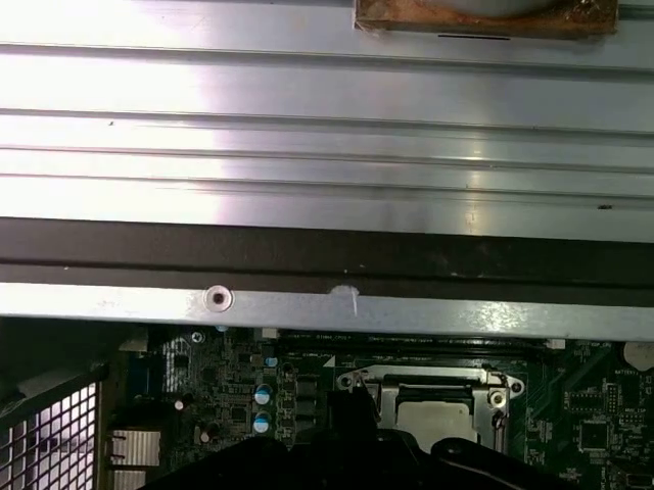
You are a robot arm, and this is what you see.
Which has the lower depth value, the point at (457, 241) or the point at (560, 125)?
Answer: point at (457, 241)
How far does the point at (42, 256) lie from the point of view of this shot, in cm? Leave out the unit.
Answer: 7.3
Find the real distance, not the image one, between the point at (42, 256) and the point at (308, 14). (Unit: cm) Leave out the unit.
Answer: 23.0
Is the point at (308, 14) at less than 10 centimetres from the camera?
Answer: no
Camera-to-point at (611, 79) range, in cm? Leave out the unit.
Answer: 25.0
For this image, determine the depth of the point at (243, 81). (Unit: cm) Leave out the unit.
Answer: 24.8
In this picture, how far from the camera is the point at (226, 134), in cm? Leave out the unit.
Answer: 25.0
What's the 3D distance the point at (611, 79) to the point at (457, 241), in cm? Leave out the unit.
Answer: 25.8
